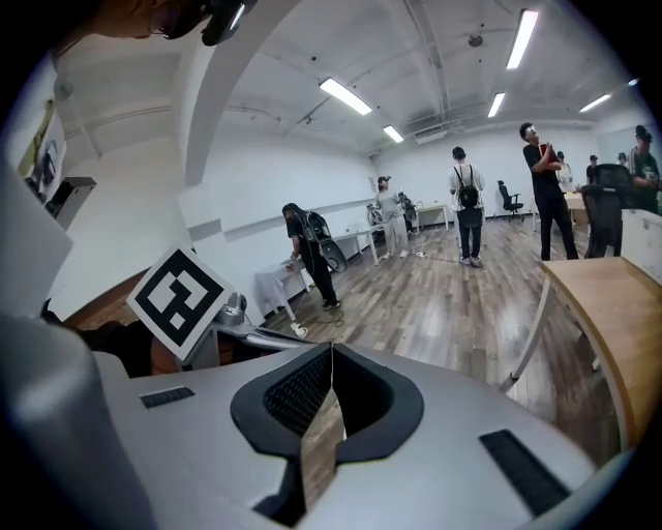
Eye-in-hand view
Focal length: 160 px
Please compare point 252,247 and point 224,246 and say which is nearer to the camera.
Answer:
point 224,246
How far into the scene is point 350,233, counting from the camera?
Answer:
319 cm
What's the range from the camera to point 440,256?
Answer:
248 cm
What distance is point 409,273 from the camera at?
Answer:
230 cm
